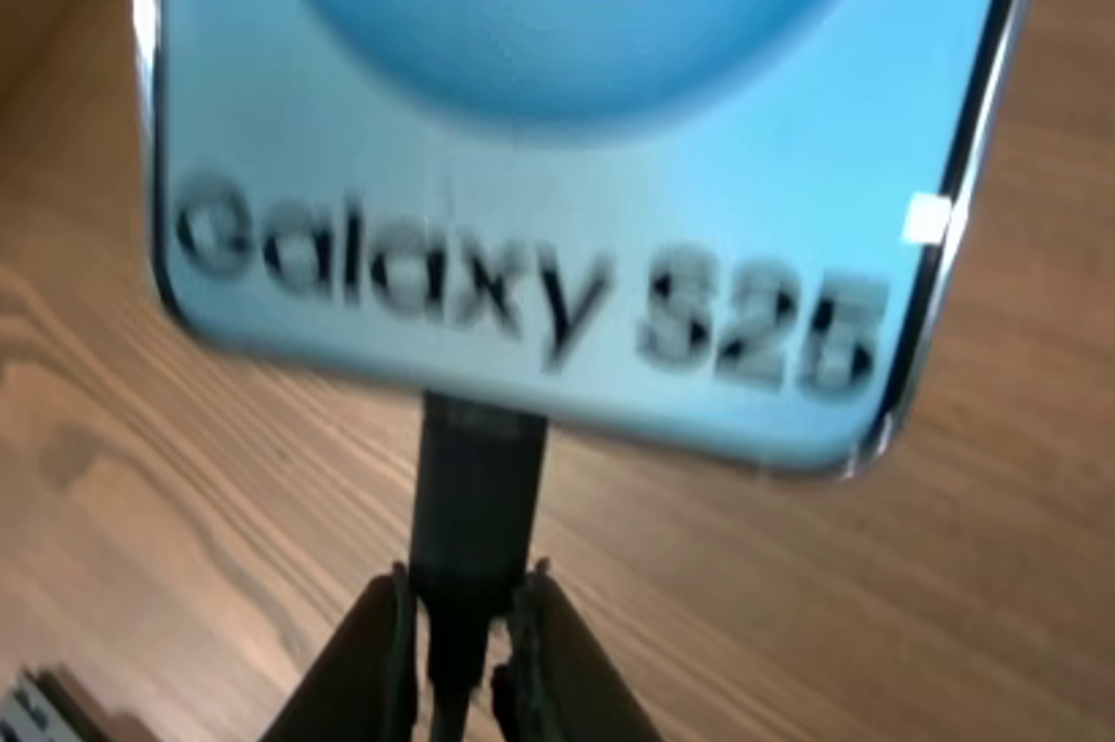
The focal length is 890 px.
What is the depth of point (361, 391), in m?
0.511
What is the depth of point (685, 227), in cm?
7.0
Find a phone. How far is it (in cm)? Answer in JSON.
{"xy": [573, 47], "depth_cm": 7.0}
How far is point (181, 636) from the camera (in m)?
0.498
